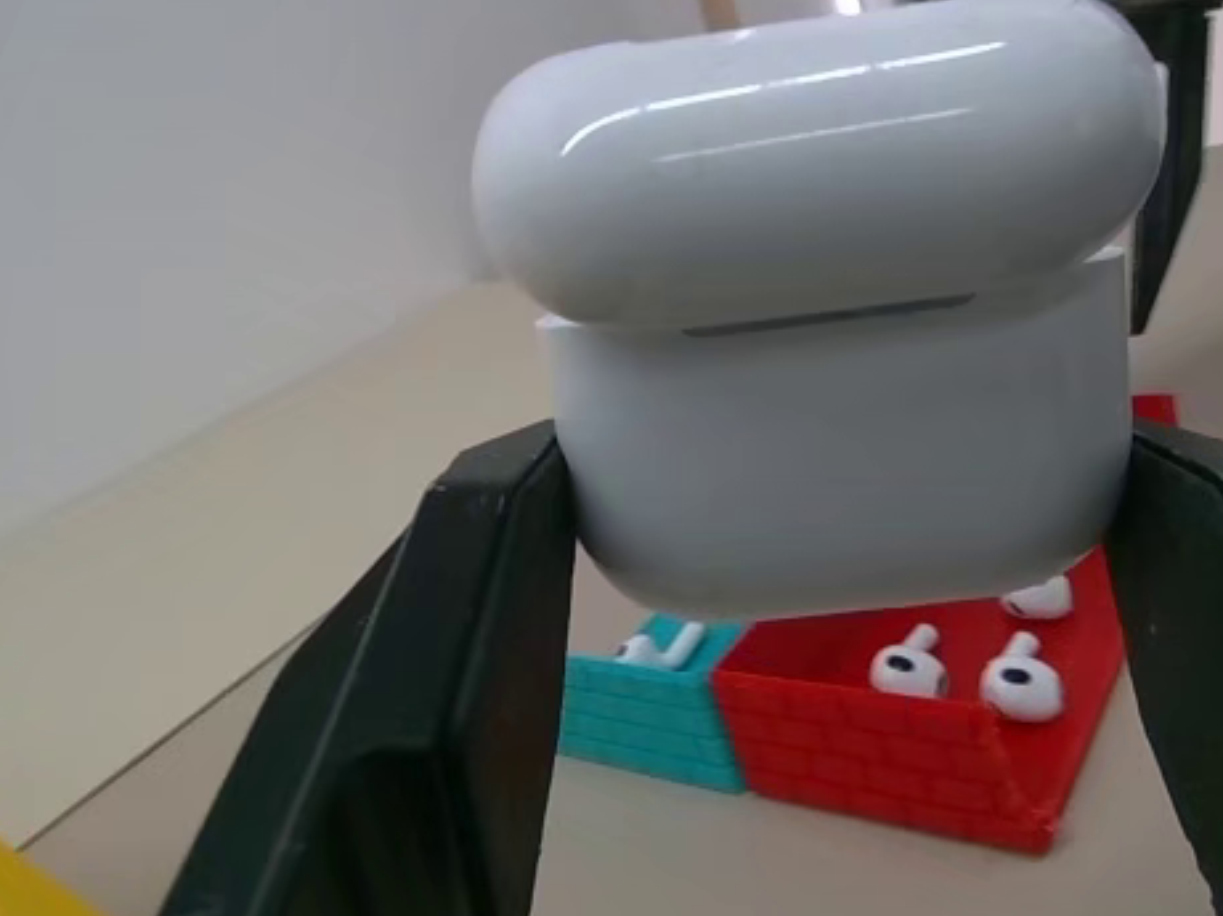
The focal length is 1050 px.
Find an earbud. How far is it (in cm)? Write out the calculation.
Pixel: (1020, 686)
Endpoints: (995, 656), (1058, 713)
Size in the image = √((1058 − 995)² + (713 − 656)²) = 85 px
True size ≈ 1.8 cm
Distance from the camera = focal length × true size ÷ size in the image = 1050 × 1.8 ÷ 85 = 22.2 cm
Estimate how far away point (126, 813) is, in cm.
31.3
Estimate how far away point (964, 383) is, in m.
0.083
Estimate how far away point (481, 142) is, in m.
0.074
